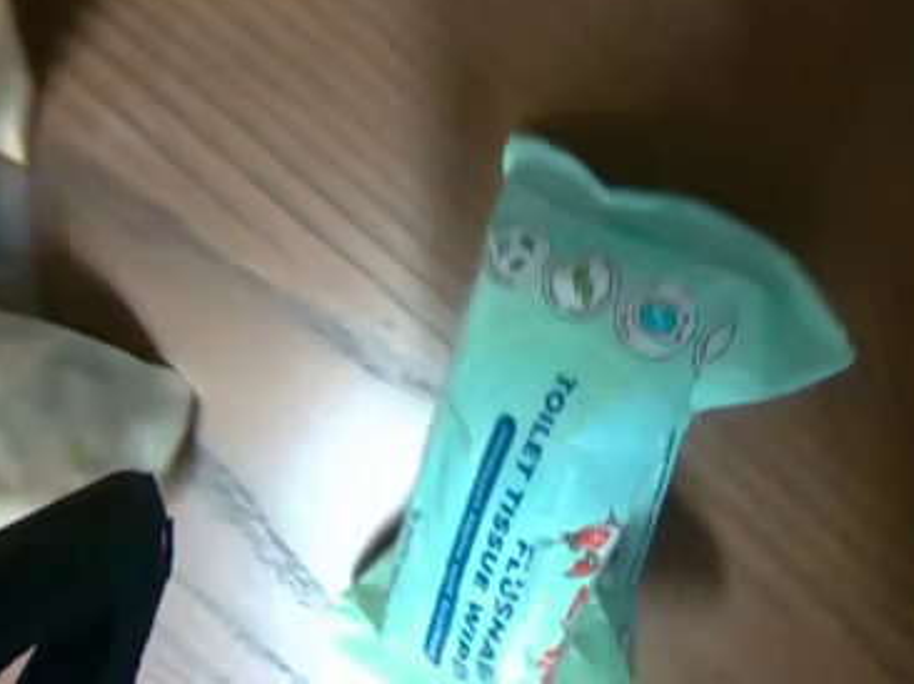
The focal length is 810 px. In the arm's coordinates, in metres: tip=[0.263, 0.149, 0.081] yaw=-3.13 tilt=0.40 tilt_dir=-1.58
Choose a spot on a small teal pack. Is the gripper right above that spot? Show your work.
Small teal pack: at (653, 320)
Spot straight below the gripper: (545, 415)
Error right in the image ≈ 0.018 m
Error up in the image ≈ 0.017 m
Image right, in the arm's axes = (cos(yaw), sin(yaw)) = (cos(-3.13), sin(-3.13)) = (-1.000, -0.012)
Image up, in the arm's axes = (-sin(yaw), cos(yaw)) = (0.012, -1.000)
Move = error right * image right + error up * image up = 0.018 * (-1.000, -0.012) + 0.017 * (0.012, -1.000) = (-0.018, -0.017) m
New position = tip + move = (0.263, 0.149) + (-0.018, -0.017) = (0.245, 0.132) m
Length of the move = sqrt((-0.018)^2 + (-0.017)^2) = 0.025 m
Lined up (within 0.02 m)? 0.025 >= 0.02, so no
